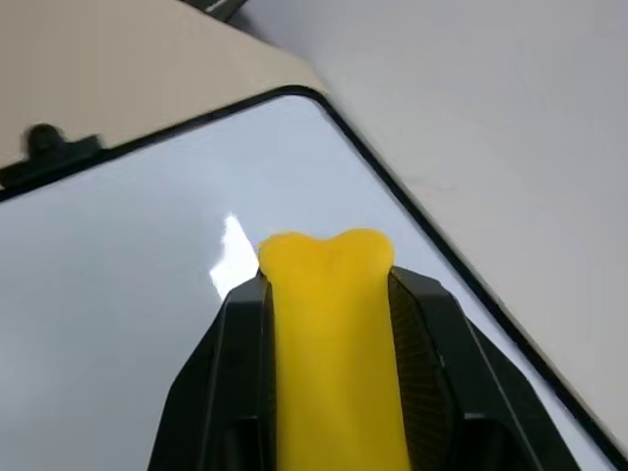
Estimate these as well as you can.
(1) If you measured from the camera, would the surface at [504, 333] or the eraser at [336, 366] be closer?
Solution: The eraser at [336, 366].
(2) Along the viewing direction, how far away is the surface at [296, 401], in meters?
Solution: Approx. 0.08 m.
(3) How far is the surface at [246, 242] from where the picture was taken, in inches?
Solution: Approx. 6 in.
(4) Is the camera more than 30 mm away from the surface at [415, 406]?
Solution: Yep.
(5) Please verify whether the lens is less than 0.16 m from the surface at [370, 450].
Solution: Yep.
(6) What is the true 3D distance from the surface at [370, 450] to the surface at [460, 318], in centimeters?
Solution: Approx. 3 cm.
